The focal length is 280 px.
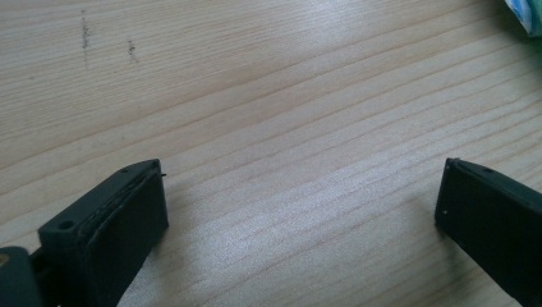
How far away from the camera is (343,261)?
0.295ft

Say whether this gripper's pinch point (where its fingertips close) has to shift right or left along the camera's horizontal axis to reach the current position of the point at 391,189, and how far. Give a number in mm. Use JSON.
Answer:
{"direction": "right", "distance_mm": 34}

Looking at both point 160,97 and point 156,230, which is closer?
point 156,230

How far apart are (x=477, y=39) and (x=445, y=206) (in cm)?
9.9

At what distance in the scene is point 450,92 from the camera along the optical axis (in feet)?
0.390

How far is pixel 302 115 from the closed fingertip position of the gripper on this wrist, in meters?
0.018

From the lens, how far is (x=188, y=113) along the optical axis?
4.58 inches

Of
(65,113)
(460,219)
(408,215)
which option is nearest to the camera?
(460,219)

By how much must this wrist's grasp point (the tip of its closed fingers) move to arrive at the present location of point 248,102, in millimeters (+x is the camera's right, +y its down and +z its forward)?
(-19, -24, 7)

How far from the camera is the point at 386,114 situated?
11.5 cm

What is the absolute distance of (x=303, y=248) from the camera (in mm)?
92

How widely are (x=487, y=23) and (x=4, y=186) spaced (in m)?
0.224

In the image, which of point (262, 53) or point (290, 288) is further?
point (262, 53)

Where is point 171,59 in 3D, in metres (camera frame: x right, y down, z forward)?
(-0.047, -0.044, 0.130)

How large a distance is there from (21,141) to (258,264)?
0.108 meters

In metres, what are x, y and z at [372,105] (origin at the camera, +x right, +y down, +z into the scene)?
(0.043, -0.020, 0.117)

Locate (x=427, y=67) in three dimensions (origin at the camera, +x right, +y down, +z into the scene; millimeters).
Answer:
(71, -39, 125)

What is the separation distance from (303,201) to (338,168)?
0.73 inches

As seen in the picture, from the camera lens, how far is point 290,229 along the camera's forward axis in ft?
0.311

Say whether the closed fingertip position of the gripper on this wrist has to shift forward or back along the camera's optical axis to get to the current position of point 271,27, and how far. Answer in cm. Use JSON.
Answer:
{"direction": "forward", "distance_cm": 2.7}

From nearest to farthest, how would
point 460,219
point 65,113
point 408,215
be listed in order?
point 460,219 < point 408,215 < point 65,113

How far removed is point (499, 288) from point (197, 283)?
0.311 feet

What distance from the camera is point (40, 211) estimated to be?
99 millimetres

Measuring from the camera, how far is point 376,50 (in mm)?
130

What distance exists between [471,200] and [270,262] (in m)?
0.060

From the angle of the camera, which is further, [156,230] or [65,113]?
[65,113]

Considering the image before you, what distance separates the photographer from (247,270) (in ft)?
0.293
